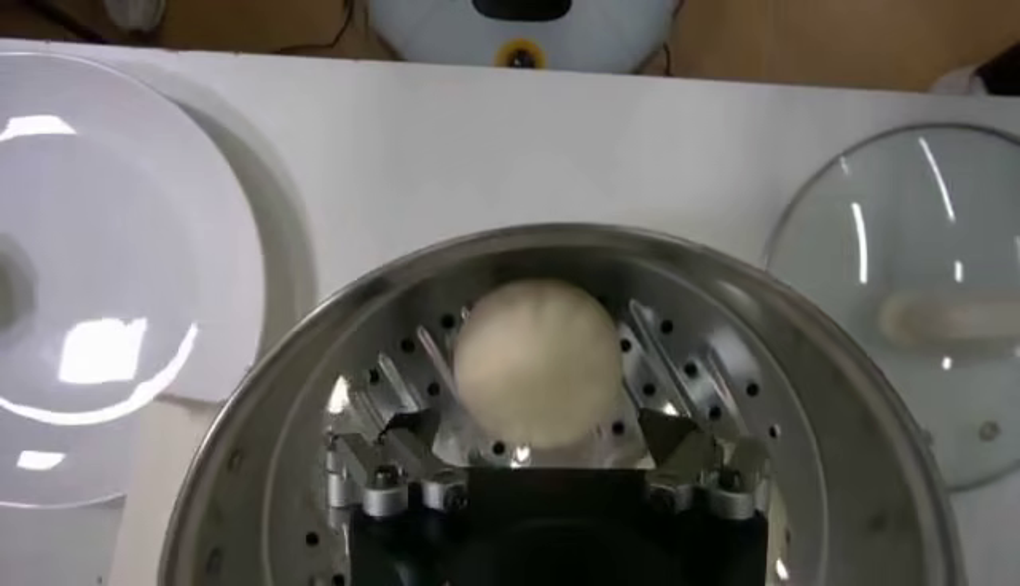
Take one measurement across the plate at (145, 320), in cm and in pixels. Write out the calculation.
Actual size ≈ 26.1 cm
Edges: (132, 80), (132, 441)
Apparent size = 441 − 80 = 361 px
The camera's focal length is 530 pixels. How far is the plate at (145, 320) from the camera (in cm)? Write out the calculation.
Depth = focal length × actual size ÷ apparent size = 530 × 26.1 ÷ 361 = 38.3 cm
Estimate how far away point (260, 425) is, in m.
0.218
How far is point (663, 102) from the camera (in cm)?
40.4
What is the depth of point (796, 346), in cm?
22.5
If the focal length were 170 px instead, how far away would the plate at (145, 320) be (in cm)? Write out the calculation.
Depth = focal length × actual size ÷ apparent size = 170 × 26.1 ÷ 361 = 12.3 cm
